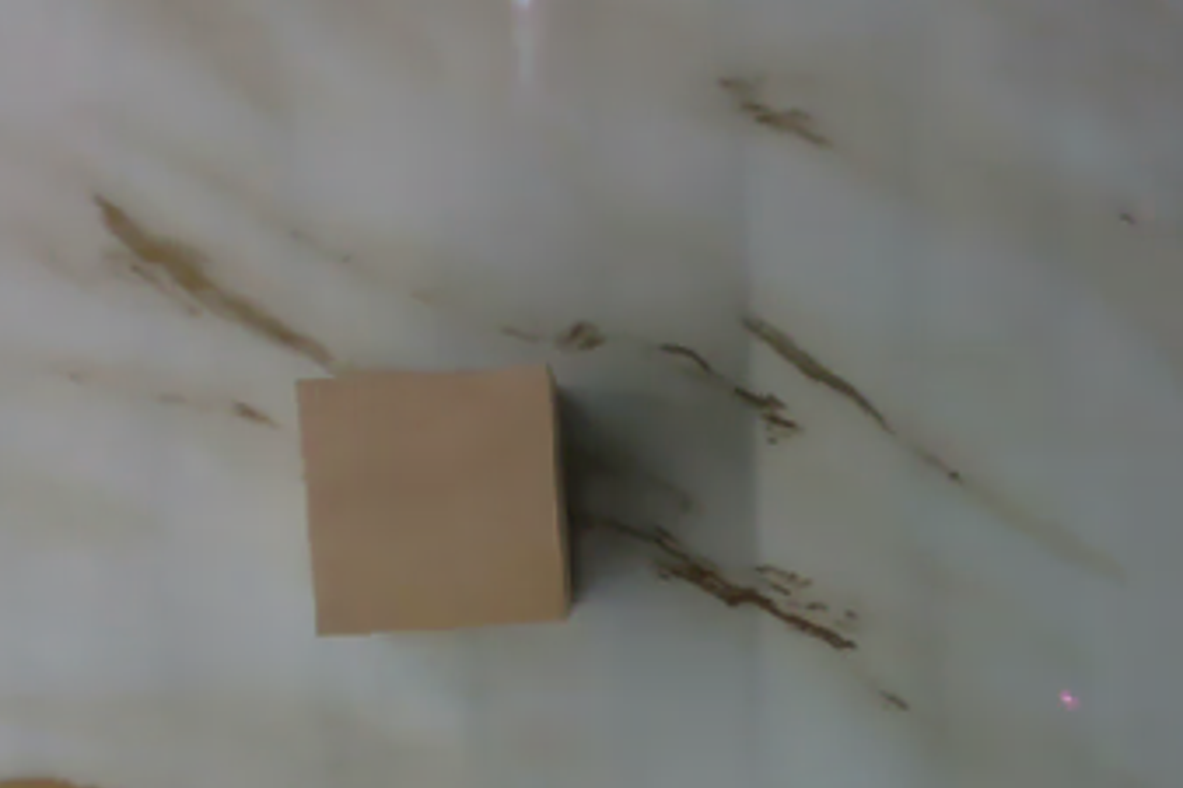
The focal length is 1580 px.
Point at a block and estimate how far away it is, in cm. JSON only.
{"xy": [432, 443], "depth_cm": 35.3}
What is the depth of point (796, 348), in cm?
41.0
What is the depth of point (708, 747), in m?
0.416
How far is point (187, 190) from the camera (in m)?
0.407
